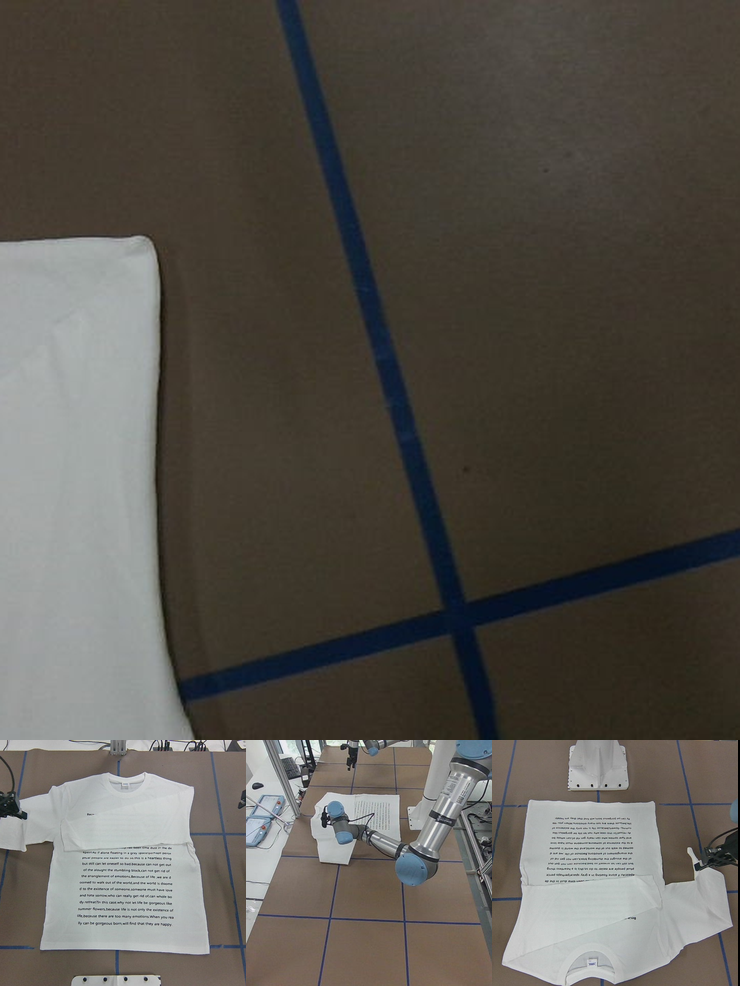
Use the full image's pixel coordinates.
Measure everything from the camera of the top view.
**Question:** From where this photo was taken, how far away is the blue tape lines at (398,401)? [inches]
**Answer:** 12.3 in.

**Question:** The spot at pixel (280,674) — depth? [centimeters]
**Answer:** Looks like 31.8 cm.

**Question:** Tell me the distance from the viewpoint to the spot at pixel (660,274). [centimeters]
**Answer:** Looks like 28.2 cm.

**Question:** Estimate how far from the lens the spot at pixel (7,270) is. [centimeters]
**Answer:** That's 38.6 cm.

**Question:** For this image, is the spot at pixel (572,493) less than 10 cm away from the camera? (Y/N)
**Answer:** N

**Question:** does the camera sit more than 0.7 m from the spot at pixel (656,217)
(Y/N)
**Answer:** N

